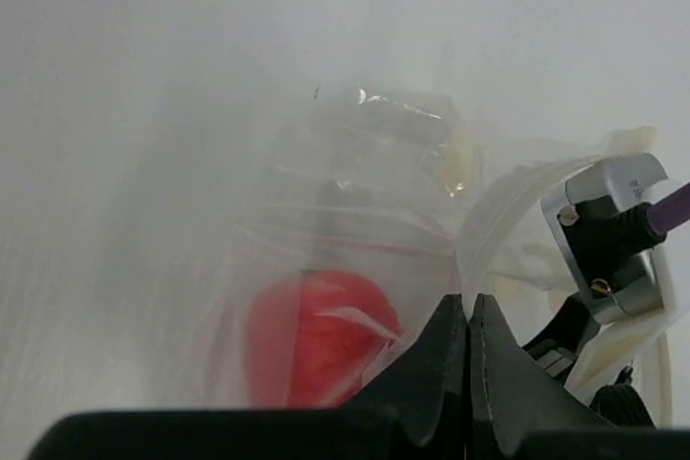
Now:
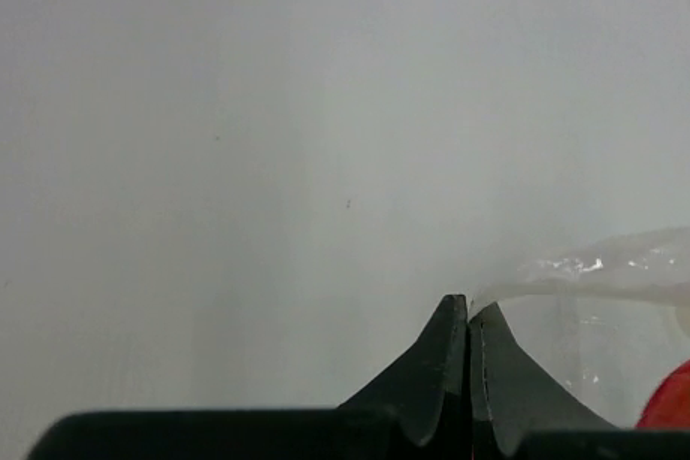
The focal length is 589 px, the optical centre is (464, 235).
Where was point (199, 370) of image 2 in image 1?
[88, 271]
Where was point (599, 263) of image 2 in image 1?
hidden
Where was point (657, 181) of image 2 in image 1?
[681, 135]
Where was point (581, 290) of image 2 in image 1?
hidden
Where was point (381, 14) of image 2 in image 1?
out of view
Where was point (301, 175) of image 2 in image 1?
[261, 43]
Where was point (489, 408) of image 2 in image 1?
on the gripper
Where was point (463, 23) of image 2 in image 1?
out of view
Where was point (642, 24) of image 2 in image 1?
out of view
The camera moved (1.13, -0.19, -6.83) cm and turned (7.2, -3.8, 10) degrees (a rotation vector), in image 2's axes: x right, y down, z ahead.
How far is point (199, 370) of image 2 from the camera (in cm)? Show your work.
Match in image 1: (88, 271)
Lens distortion: small
With the camera's turn undone = (88, 271) rotated by (-7.2, 3.8, -10) degrees = (151, 404)
Parallax in x = 151 - 199 = -48 px
Pixels from centre = 151 - 464 = -313 px
Depth = (focal length * move right - pixels from centre * move ahead) / parallax = (589 * 1.13 - (-313) * (-6.83)) / (-48) = (665.57 - 2137.79) / (-48) = -1472.22 / (-48) = 30.7 cm
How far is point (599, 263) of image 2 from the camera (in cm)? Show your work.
Match in image 1: hidden, so can't triangulate
Depth: about 41.0 cm
